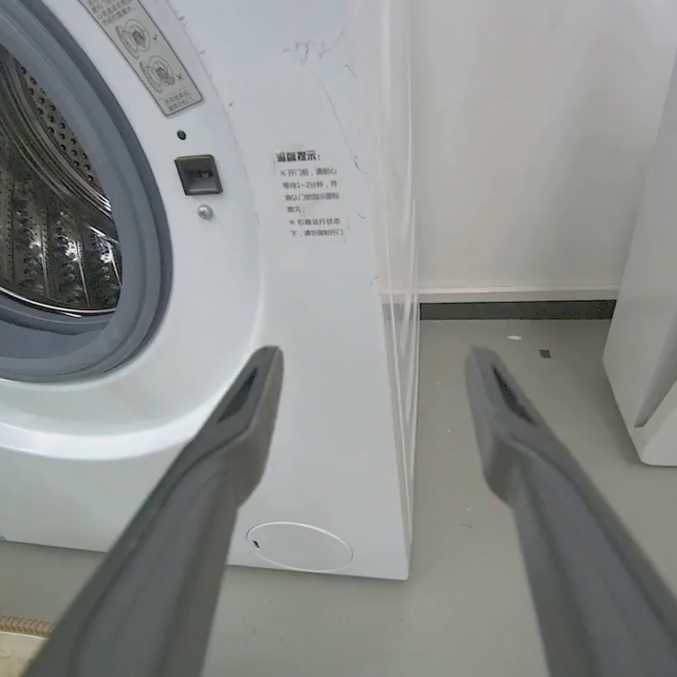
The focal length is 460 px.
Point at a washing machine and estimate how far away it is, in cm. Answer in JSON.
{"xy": [2, 318], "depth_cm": 44.5}
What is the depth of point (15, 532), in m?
0.569
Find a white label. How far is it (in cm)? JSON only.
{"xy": [307, 177], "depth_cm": 23.3}
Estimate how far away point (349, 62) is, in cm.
20.0
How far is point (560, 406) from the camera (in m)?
0.712
